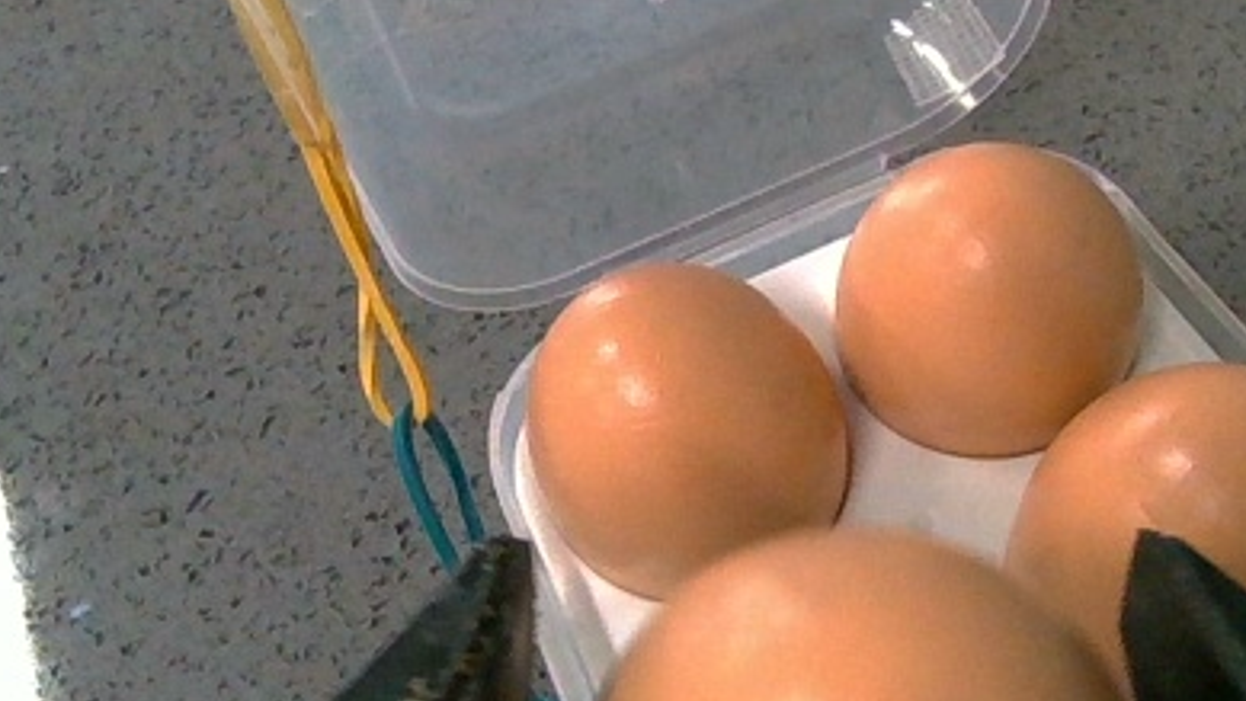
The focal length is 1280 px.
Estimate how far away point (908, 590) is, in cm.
8.5
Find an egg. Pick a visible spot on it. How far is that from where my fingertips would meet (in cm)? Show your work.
Where the fingertips would meet: pixel (805, 574), depth: about 10.0 cm
Egg: pixel (991, 286), depth: about 16.3 cm
Forward = object depth - fingertip depth = 16.3 - 10.0 = 6.3 cm
Right of the fingertips: about 2.9 cm
Down from the fingertips: about -2.3 cm
Total distance = sqrt(forward^2 + right^2 + down^2) = sqrt(6.3^2 + 2.9^2 + (-2.3)^2) = 7.3 cm
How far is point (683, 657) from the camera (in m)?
0.086
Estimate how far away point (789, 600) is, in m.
0.085
